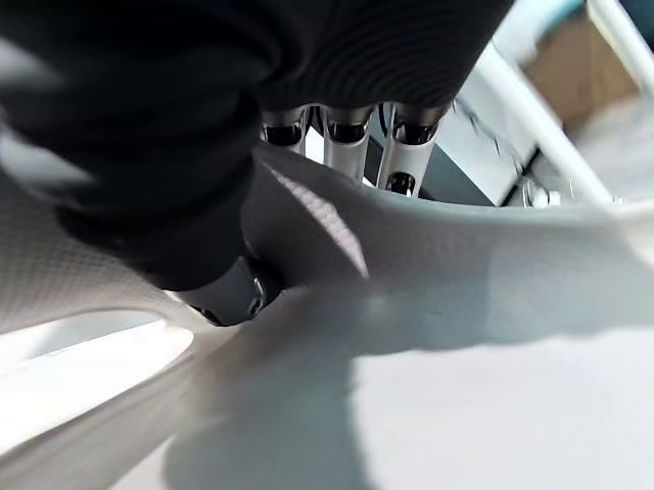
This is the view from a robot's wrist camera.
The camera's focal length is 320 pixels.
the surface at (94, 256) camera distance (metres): 0.078
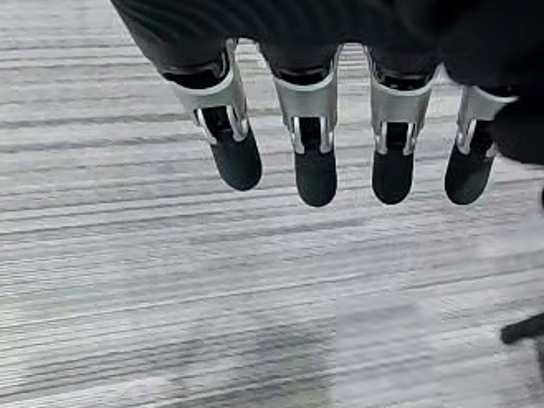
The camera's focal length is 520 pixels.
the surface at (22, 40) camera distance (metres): 0.690
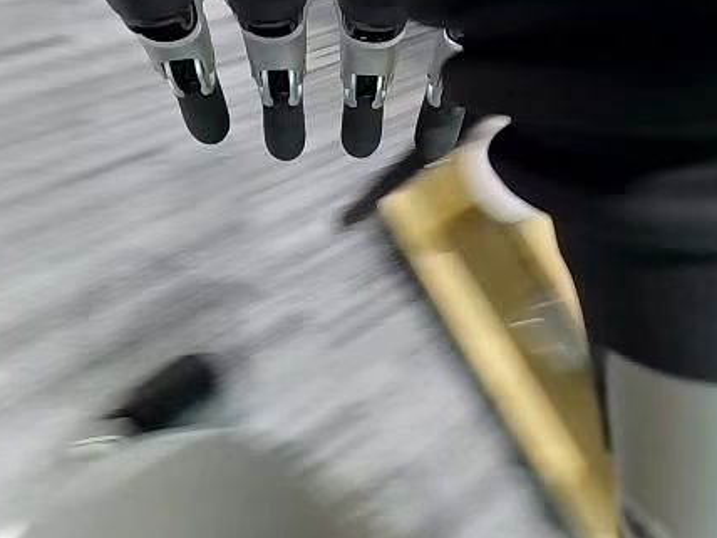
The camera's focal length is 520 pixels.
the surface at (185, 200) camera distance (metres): 0.584
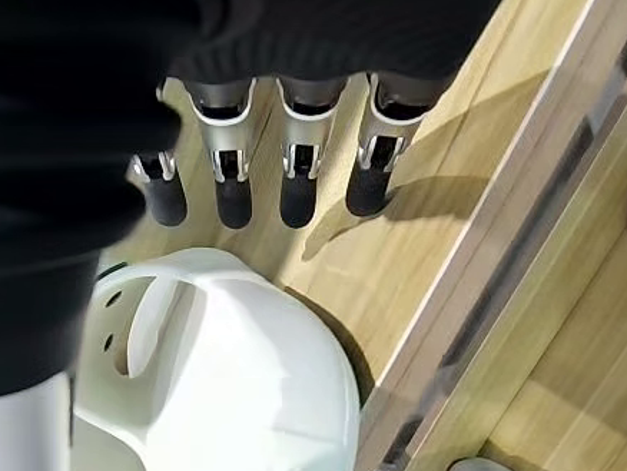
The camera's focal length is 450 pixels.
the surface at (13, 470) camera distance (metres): 0.059
